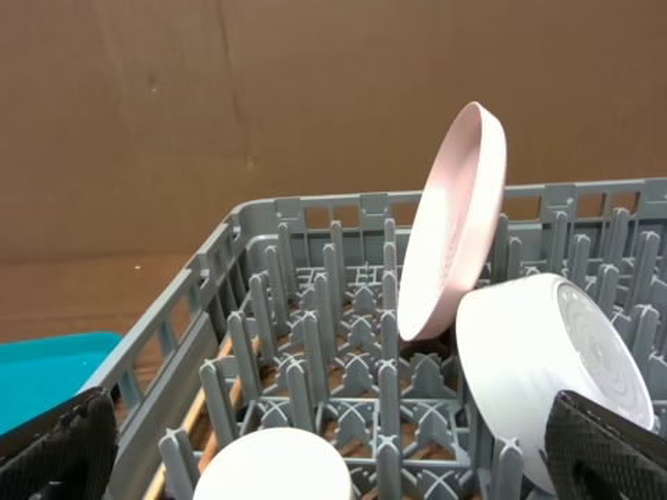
The distance between the lens and the spot at pixel (132,343) is 0.27 meters.
The distance between the lens and the spot at pixel (374,357) is 0.38 meters.
The distance between the lens and the spot at pixel (570,338) is 0.21 meters.
